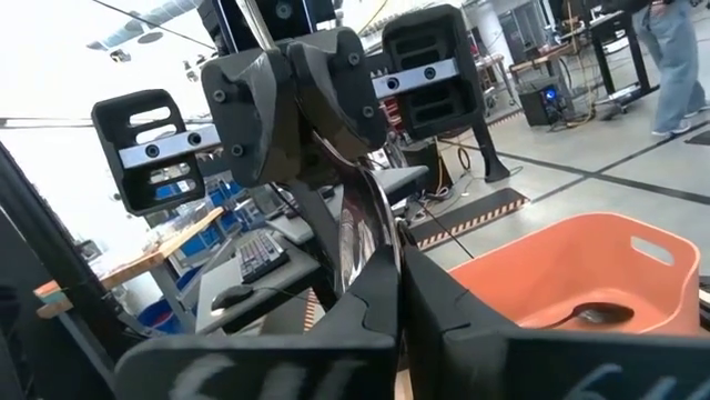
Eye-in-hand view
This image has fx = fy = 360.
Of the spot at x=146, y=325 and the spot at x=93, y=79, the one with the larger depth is the spot at x=93, y=79.
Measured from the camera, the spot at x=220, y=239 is 3.4 meters away.
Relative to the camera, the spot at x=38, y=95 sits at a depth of 3.0 meters.
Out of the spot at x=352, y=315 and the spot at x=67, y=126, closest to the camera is the spot at x=352, y=315.
